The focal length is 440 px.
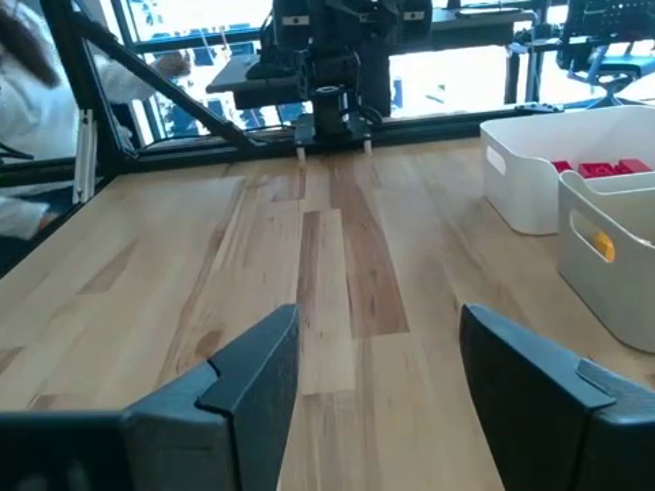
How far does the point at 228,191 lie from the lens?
618mm

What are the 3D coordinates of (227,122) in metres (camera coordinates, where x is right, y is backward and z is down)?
(-0.160, -0.713, -0.198)

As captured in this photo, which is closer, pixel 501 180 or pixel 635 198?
pixel 635 198

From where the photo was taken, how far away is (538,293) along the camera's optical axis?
349 millimetres

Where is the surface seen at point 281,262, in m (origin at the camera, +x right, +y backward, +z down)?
(-0.044, -0.435, 0.017)

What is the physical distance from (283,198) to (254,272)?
172 millimetres

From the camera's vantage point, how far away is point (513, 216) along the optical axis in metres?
0.437

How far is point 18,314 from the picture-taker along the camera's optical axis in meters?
0.404

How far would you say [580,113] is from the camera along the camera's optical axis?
496 millimetres

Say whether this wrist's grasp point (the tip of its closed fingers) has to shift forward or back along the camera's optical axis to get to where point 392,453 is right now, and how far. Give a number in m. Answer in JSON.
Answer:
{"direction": "forward", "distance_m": 0.133}

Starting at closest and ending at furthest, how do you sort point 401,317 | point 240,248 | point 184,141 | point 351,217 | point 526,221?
1. point 401,317
2. point 526,221
3. point 240,248
4. point 351,217
5. point 184,141

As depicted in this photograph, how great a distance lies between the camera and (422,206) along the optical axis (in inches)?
20.08

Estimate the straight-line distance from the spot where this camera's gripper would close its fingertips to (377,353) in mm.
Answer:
211

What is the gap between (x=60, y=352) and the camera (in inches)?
13.79

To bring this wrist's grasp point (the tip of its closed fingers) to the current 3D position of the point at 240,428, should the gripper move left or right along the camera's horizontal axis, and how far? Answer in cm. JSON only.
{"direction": "left", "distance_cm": 2.6}

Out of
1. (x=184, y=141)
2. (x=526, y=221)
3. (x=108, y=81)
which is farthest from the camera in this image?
(x=184, y=141)

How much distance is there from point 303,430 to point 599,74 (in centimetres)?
379.9

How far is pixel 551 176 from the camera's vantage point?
0.390 meters

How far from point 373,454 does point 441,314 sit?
0.132 metres

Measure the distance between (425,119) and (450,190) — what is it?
26.0cm

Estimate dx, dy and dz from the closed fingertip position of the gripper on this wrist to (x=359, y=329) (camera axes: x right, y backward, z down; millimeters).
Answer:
(10, -226, 45)

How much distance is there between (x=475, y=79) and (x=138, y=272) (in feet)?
10.873

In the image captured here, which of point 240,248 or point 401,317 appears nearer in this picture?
point 401,317

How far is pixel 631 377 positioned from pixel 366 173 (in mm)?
421

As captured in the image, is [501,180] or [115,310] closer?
[115,310]

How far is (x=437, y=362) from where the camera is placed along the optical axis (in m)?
0.297

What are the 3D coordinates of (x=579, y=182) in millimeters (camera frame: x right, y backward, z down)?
(200, -342, -50)
